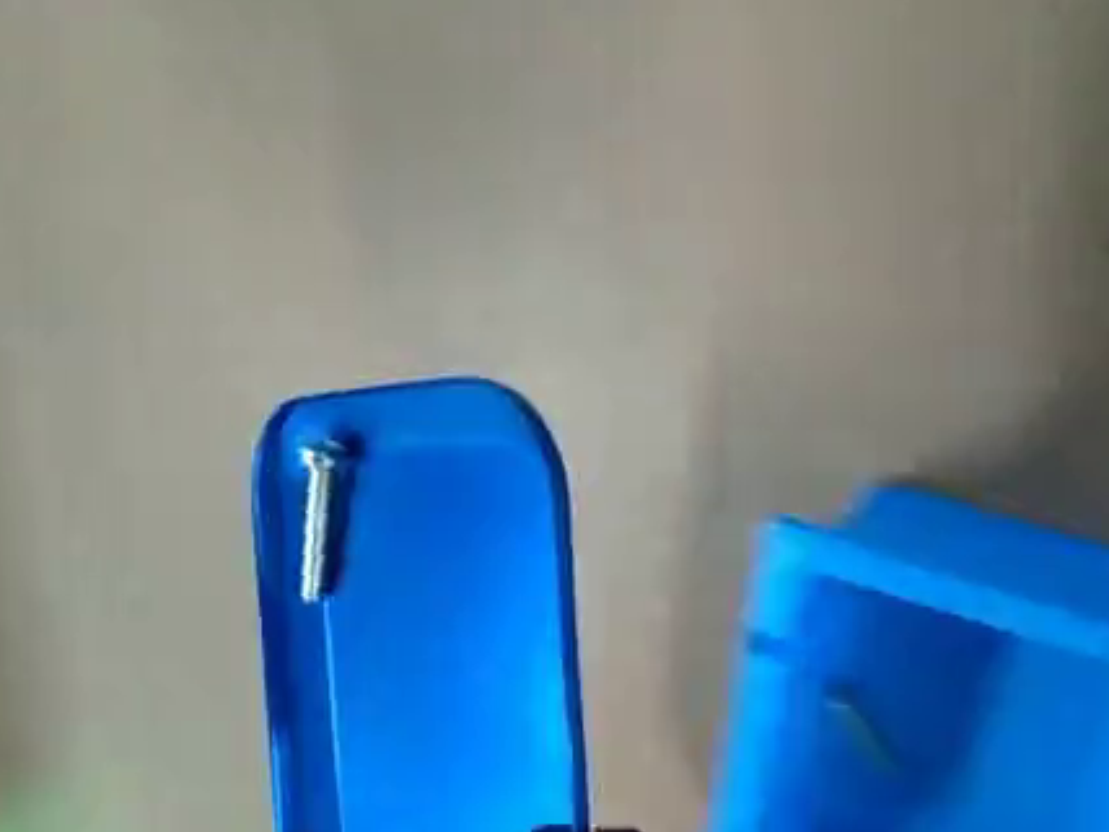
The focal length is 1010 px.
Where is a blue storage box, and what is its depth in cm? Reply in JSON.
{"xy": [983, 739], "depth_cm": 32.5}
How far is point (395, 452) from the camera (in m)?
0.172
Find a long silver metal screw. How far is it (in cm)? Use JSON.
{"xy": [325, 460], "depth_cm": 17.4}
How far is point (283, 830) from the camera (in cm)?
18.8
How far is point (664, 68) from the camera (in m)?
0.302
